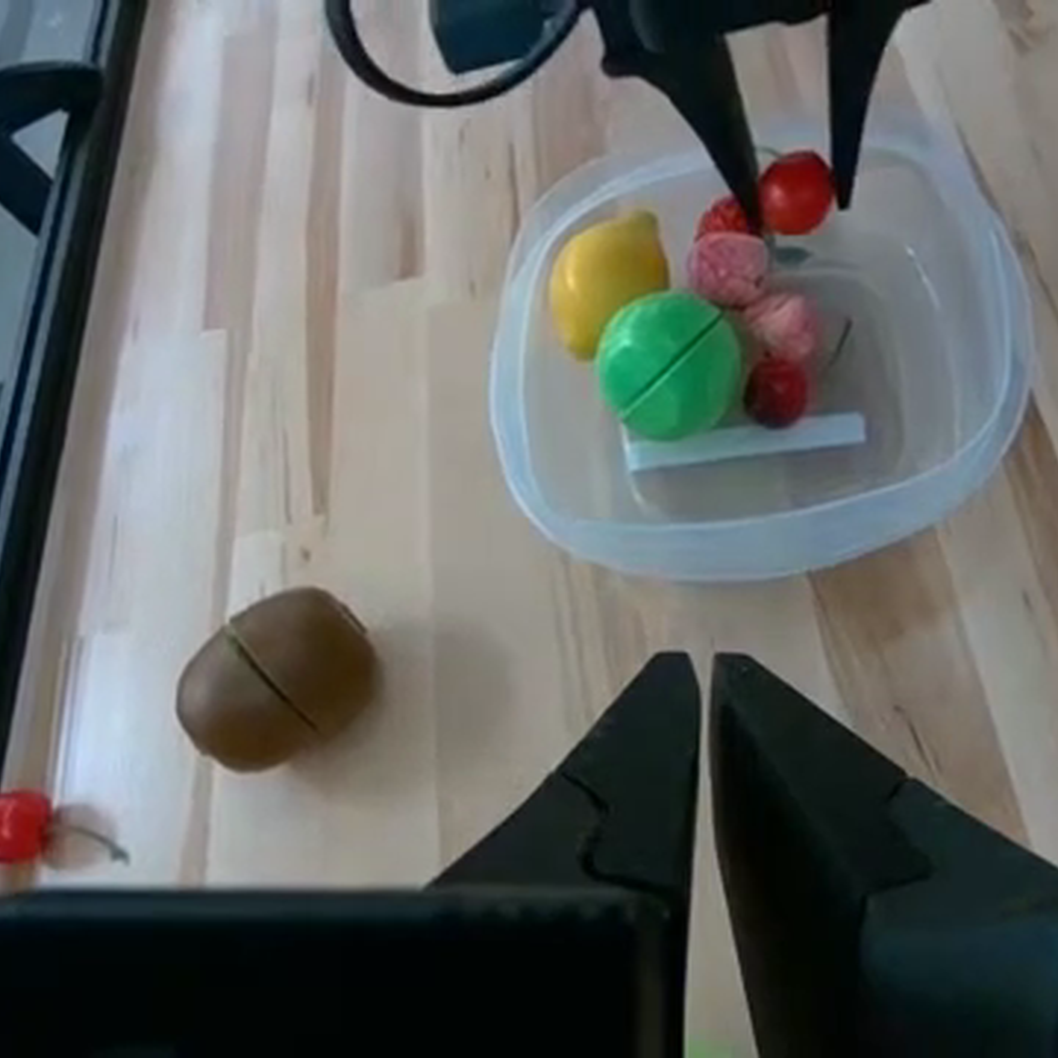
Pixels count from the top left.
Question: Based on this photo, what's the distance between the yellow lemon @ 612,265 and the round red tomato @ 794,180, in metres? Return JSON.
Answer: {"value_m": 0.070}

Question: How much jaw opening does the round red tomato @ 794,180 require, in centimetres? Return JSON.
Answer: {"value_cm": 2.5}

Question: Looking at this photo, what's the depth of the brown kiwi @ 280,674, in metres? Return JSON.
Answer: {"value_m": 0.300}

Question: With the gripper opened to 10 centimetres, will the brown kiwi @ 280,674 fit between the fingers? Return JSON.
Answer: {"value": true}

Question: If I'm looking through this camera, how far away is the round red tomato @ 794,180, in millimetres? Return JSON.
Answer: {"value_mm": 320}

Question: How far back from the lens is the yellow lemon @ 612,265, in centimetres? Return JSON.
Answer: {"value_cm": 34.5}

